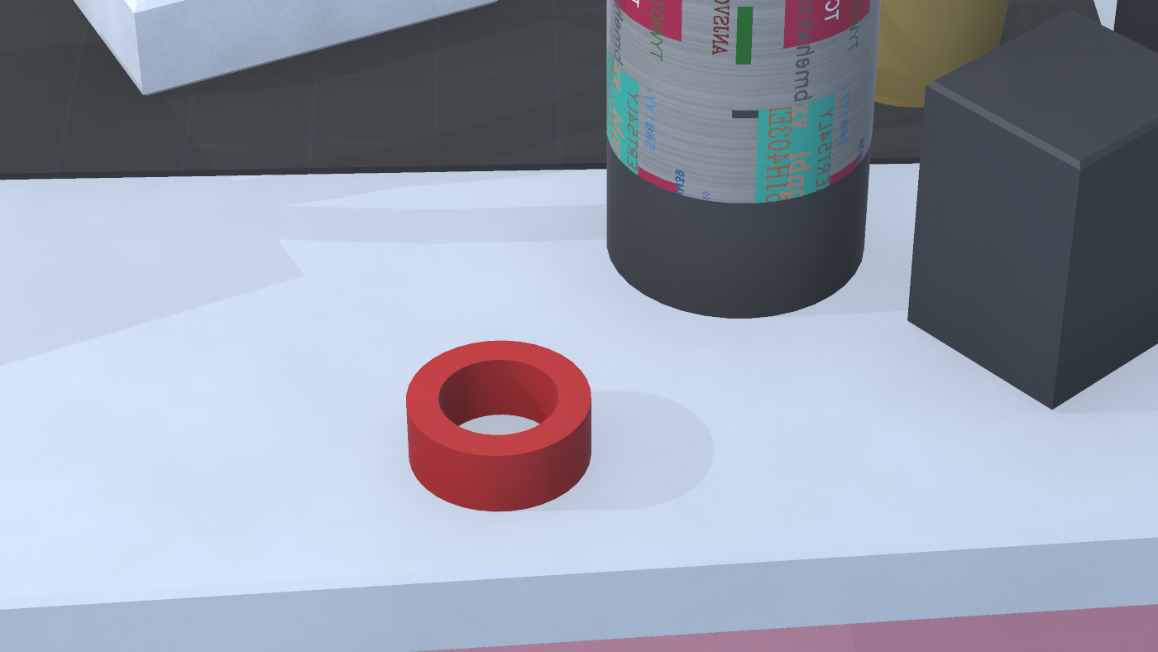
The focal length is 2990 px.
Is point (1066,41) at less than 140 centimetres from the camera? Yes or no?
Yes

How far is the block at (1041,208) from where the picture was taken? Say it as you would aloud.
Seventy-eight centimetres

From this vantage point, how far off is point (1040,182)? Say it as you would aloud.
Seventy-eight centimetres

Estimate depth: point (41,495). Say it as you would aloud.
Seventy-nine centimetres

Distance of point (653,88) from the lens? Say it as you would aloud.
Eighty-two centimetres

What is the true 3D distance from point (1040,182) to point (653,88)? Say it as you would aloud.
Eleven centimetres

